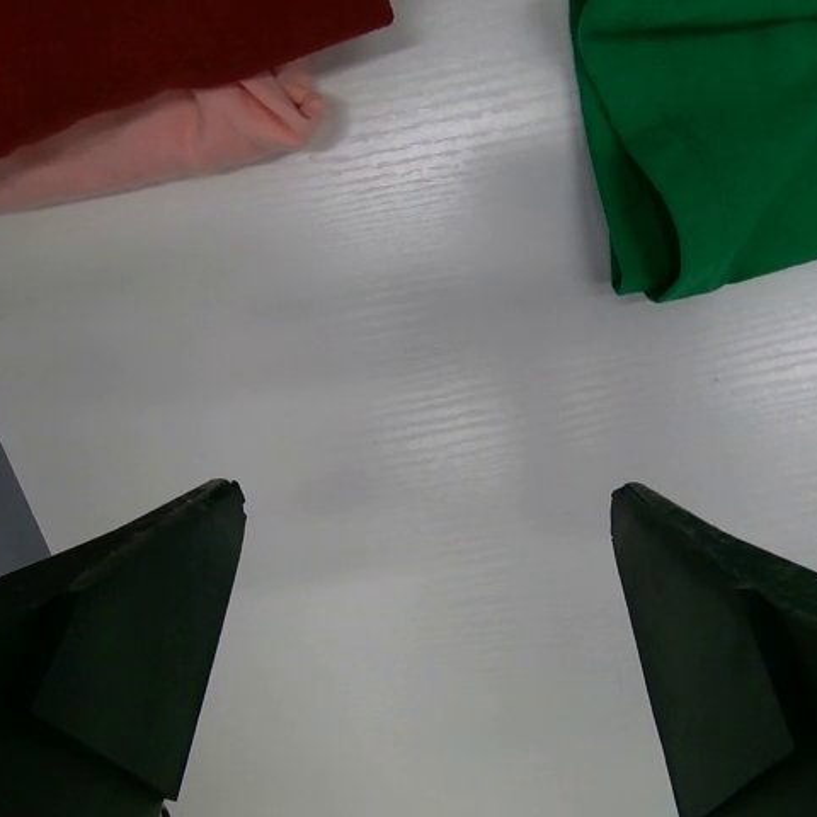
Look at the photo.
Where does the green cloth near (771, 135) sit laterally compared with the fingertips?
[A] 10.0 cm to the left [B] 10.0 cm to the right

B

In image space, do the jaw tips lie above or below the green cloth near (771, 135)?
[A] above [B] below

B

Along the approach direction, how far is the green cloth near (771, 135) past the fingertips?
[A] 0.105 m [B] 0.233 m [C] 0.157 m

A

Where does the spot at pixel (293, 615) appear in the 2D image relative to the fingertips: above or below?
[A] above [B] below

B

